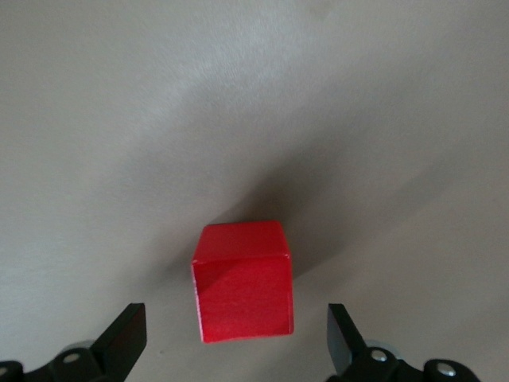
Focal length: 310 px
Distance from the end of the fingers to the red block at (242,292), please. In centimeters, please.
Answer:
It measures 3.1 cm.
